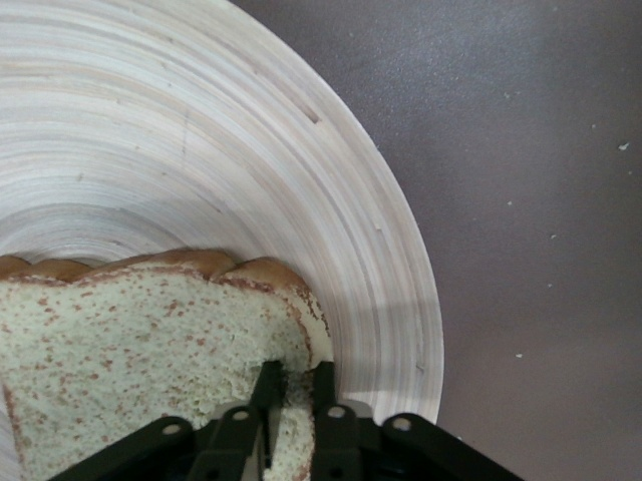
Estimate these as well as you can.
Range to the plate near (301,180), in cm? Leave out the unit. 14
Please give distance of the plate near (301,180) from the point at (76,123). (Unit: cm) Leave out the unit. 9
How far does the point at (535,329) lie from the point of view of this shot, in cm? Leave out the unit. 19
